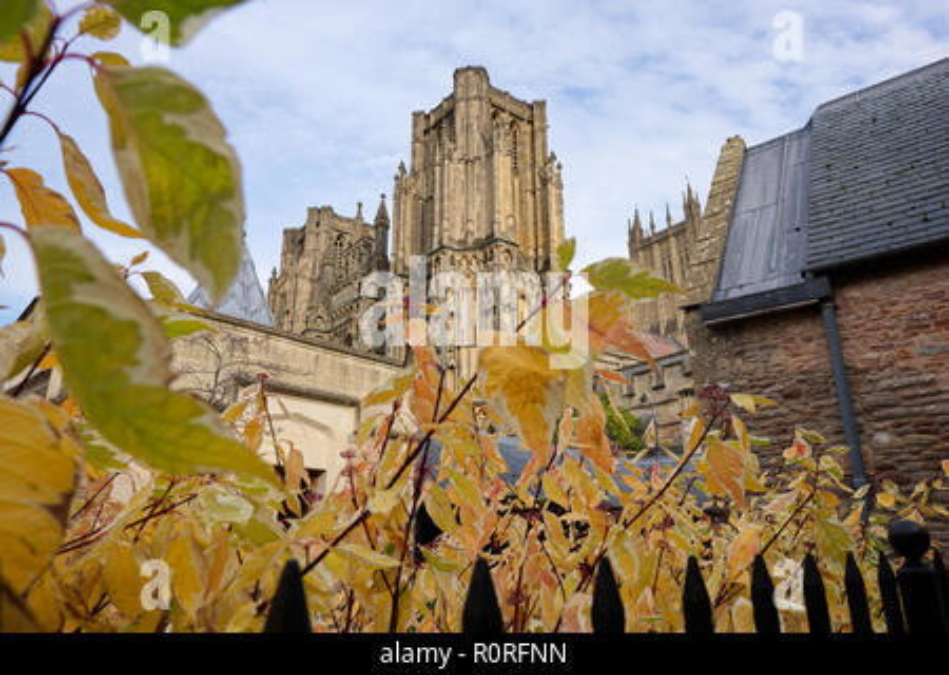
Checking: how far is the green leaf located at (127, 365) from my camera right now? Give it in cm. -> 15.1 cm
